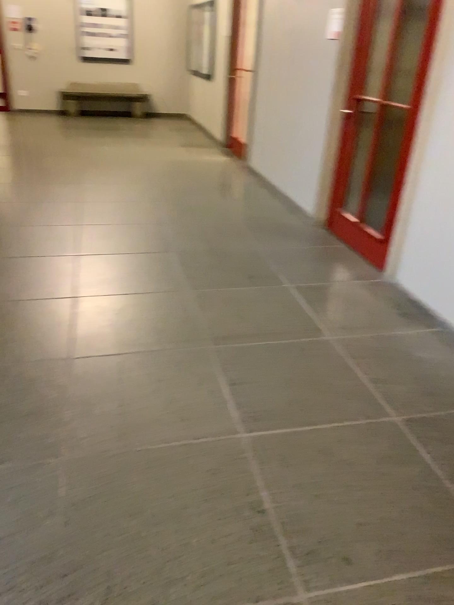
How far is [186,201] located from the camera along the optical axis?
196 inches

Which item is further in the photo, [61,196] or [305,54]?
[61,196]

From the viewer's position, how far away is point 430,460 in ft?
6.45

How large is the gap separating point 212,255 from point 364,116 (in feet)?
5.38

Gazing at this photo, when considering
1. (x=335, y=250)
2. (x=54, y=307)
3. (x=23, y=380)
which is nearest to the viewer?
(x=23, y=380)

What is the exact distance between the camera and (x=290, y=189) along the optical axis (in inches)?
195

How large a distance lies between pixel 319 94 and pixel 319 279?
5.92 ft

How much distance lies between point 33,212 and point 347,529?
3799 millimetres

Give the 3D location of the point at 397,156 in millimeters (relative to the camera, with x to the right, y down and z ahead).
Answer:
(1160, -949, 3393)

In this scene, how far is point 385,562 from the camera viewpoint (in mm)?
1562

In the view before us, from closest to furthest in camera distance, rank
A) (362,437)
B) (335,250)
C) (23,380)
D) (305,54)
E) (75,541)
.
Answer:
(75,541) → (362,437) → (23,380) → (335,250) → (305,54)

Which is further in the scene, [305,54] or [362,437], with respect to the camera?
[305,54]

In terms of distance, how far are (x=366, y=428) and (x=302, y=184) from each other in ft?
9.96

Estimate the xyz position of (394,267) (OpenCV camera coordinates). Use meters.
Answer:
(1.12, -0.19, 3.33)

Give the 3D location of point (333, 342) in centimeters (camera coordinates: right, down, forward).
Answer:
(59, 26, 273)

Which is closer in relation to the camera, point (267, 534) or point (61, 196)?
point (267, 534)

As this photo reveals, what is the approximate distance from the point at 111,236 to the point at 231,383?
6.84ft

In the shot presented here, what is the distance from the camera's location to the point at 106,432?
201 centimetres

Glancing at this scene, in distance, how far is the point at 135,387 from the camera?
2.28m

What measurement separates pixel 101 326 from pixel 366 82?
2.74m

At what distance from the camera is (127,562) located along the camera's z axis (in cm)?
151

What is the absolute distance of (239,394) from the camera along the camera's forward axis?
228 centimetres

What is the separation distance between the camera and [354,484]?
184cm
